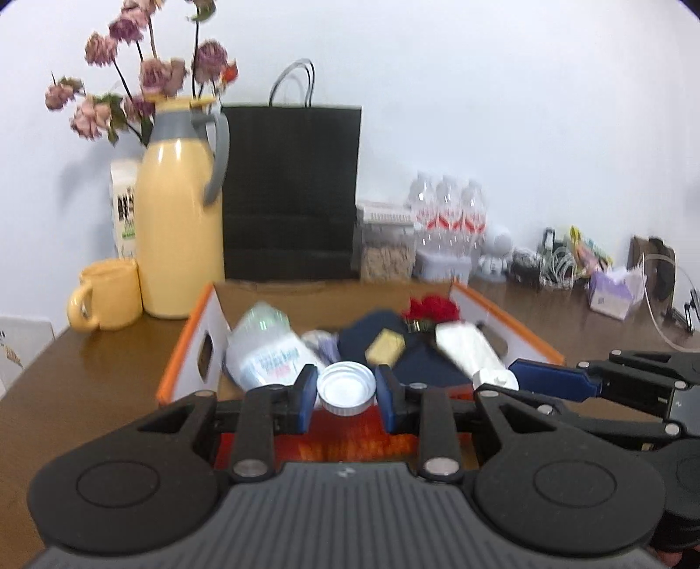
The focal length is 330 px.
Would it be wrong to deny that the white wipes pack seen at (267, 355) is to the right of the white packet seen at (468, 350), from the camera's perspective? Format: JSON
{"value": "no"}
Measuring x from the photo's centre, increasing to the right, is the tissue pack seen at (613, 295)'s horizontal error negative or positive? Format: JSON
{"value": "positive"}
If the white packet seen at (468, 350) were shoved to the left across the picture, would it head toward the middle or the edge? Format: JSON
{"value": "the middle"}
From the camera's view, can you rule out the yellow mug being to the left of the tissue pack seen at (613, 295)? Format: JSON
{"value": "no"}
